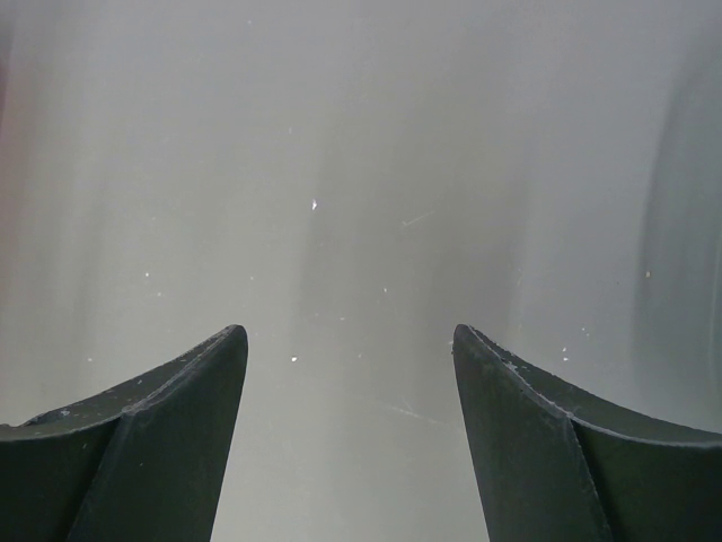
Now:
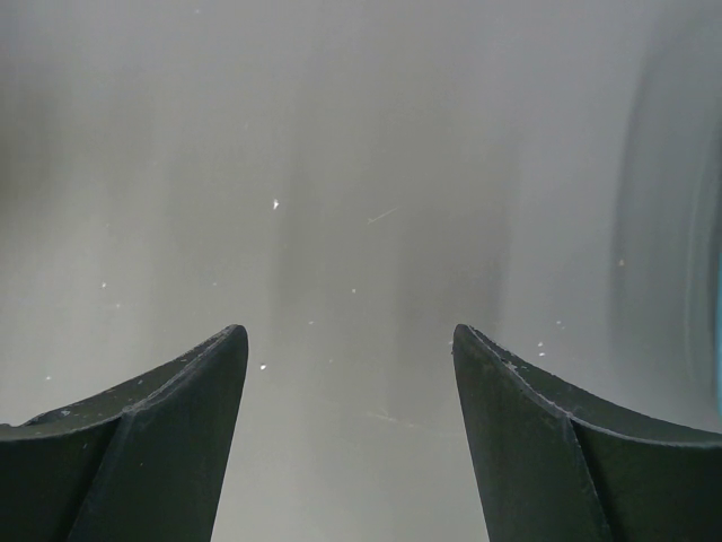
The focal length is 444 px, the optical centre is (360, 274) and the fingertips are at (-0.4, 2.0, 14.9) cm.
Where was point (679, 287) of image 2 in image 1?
[705, 300]
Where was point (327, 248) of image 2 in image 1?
[359, 249]
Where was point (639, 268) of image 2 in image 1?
[665, 280]
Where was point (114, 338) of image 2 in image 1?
[154, 324]
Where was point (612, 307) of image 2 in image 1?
[636, 317]
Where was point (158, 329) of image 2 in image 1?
[195, 318]
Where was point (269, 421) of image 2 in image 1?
[294, 413]
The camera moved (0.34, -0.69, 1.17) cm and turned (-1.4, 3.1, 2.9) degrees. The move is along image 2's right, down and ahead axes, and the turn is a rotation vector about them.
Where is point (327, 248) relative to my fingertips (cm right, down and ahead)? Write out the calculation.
In image 1: (359, 249)
Lens distortion: small
Corrected for the turn = (359, 249) rotated by (1.4, -3.1, -2.9) degrees = (333, 239)
Disparity in y = 239 - 248 = -9 px, too small to triangulate
Depth: about 27.4 cm
Right of the camera = (x - centre x) * depth / focal length = (327 - 360) * 27.4 / 444 = -2.0 cm
Down from the camera = (y - centre y) * depth / focal length = (248 - 274) * 27.4 / 444 = -1.6 cm
Offset = (right, down, depth) - fingertips = (-2.0, -1.6, 27.4) - (-0.4, 2.0, 14.9) = (-1.6, -3.6, 12.5) cm
Between the fingers? no
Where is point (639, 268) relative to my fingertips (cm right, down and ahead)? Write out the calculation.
In image 1: (665, 280)
Lens distortion: small
Corrected for the turn = (665, 280) rotated by (1.4, -3.1, -2.9) degrees = (631, 255)
Disparity in y = 255 - 268 = -13 px
Pixels from centre = 255 - 274 = -19 px
Depth = (focal length * move down - pixels from centre * move ahead) / disparity = (444 * (-0.69) - (-19) * 1.17) / (-13) = (-306.36 - (-22.23)) / (-13) = -284.13 / (-13) = 21.9 cm
Right of the camera: about 14.0 cm
Down from the camera: about -0.3 cm
Offset = (right, down, depth) - fingertips = (14.0, -0.3, 21.9) - (-0.4, 2.0, 14.9) = (14.4, -2.3, 7.0) cm
Between the fingers? no
